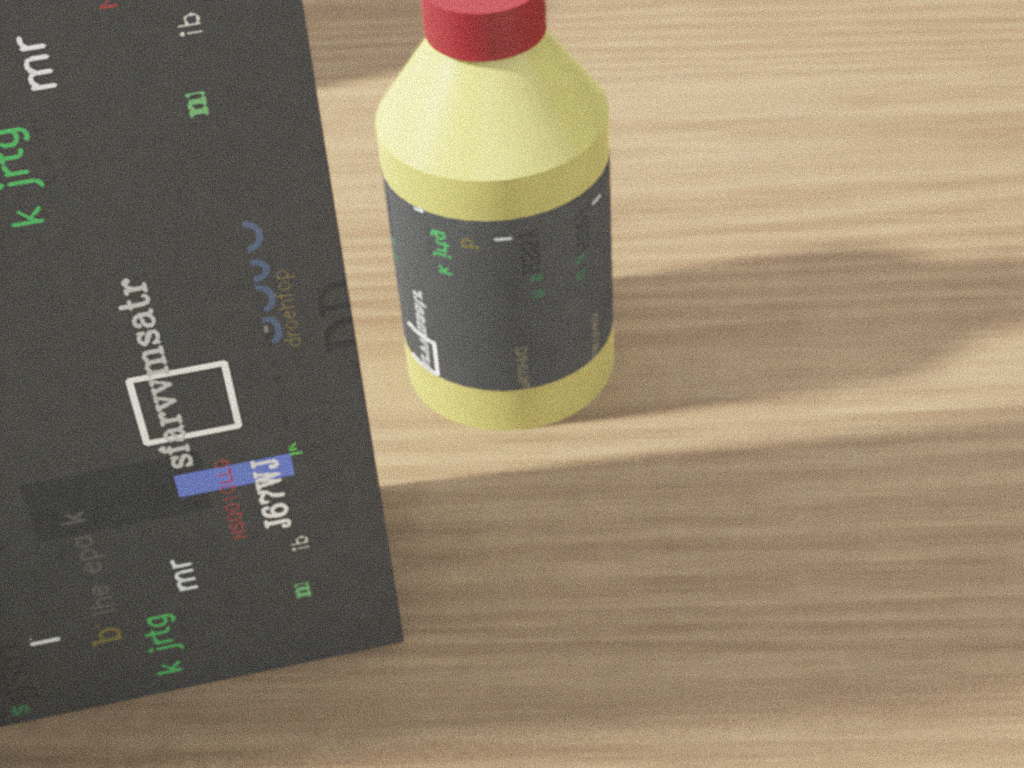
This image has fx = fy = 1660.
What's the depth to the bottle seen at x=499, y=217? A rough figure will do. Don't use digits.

Sixteen inches

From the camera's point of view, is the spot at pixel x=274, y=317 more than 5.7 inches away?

Yep

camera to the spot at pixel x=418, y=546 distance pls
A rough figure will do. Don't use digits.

Seventeen inches

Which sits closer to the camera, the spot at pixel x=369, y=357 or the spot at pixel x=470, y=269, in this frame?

The spot at pixel x=470, y=269

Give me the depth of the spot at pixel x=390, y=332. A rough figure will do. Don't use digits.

Nineteen inches

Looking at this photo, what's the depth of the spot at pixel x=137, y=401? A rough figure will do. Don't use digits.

Thirteen inches

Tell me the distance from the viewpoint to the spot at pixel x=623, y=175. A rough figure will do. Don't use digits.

Twenty-one inches

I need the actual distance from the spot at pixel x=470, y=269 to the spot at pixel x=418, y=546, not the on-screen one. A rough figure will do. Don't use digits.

Three inches

